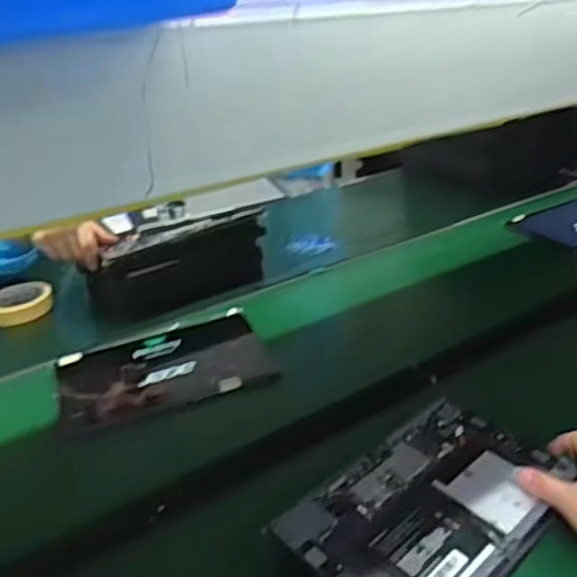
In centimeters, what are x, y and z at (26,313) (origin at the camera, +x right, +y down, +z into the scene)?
(-38.6, 3.2, 103.5)

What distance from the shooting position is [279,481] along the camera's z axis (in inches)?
32.80

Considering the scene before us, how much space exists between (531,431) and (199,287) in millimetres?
567

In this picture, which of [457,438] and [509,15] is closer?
[509,15]

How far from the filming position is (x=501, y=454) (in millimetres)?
656

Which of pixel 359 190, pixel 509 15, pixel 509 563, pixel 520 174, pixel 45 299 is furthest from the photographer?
pixel 359 190

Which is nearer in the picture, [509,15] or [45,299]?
[509,15]

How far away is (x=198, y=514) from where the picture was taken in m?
0.827

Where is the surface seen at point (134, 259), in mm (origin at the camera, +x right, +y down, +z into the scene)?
(-221, -44, 983)

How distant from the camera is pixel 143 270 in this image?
0.980 meters

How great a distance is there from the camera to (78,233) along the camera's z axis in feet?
3.152

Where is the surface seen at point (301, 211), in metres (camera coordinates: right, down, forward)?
(0.037, -0.220, 1.859)

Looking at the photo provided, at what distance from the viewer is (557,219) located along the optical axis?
1.231 m

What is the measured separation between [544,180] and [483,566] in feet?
3.324

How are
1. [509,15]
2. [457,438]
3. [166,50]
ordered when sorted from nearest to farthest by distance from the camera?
[166,50]
[509,15]
[457,438]

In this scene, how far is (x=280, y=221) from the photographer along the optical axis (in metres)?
1.911

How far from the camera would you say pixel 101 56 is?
18.1 centimetres

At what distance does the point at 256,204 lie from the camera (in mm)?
1044

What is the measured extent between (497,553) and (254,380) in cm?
37.5

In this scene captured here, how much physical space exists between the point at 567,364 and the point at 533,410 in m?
0.093

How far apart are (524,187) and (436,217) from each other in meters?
0.223

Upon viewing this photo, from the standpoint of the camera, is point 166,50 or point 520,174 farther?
point 520,174

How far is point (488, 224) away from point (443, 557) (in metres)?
0.837
